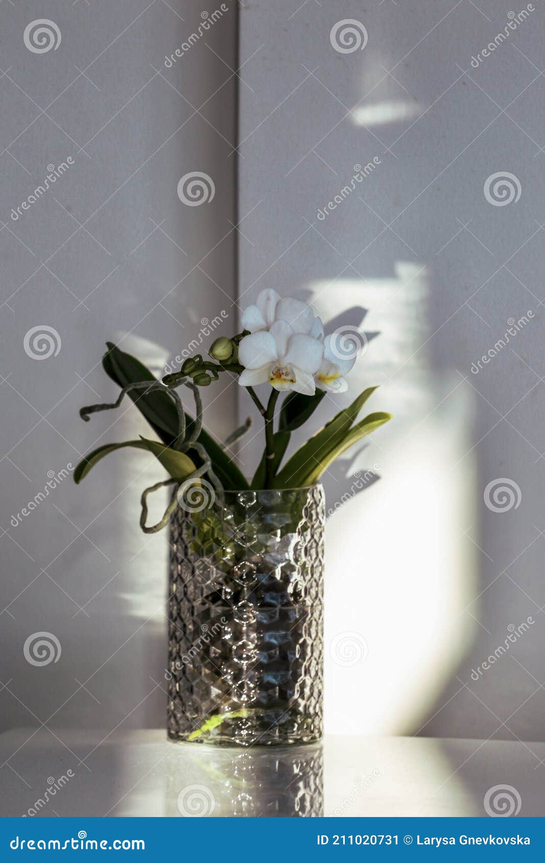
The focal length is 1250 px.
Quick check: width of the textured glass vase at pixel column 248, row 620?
0.114 metres.
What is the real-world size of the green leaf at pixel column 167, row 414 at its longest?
0.150 metres.
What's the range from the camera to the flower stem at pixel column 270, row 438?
0.950 metres.
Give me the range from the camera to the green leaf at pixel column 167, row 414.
0.967 metres.
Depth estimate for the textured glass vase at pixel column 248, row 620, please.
0.935 metres.
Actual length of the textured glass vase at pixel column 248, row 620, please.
0.190 metres.
